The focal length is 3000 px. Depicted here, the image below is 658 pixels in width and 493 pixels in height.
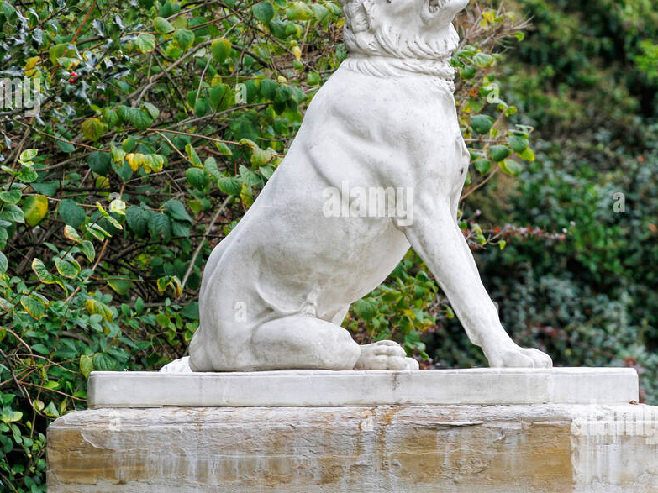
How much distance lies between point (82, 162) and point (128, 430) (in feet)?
20.7

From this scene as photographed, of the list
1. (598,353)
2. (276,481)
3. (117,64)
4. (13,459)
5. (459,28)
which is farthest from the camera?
(598,353)

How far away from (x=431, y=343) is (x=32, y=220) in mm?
13487

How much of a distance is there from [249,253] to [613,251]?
659 inches

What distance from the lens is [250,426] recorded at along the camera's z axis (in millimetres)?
11568

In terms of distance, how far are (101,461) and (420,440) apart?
140cm

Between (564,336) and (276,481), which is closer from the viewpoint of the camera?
(276,481)

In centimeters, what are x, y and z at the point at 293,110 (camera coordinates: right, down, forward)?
(-20, -77, 1694)

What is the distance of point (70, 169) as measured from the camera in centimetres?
1796

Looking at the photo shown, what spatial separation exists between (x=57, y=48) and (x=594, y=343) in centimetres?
1368

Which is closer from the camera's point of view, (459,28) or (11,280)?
(11,280)

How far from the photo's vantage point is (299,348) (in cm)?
1207

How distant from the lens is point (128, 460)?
1179cm

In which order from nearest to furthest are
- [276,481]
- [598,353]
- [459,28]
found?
[276,481] → [459,28] → [598,353]

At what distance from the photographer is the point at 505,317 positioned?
28684mm

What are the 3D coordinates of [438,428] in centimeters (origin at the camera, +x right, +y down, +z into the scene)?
(41, 68, 1121)

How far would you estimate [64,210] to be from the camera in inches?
644

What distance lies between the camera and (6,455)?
1714 centimetres

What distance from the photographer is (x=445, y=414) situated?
11.3 m

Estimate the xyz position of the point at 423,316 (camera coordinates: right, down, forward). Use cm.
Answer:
(59, 44, 1879)

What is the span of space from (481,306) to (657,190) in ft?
57.1

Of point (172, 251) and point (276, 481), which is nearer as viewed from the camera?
point (276, 481)

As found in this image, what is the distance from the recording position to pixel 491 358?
11759 mm
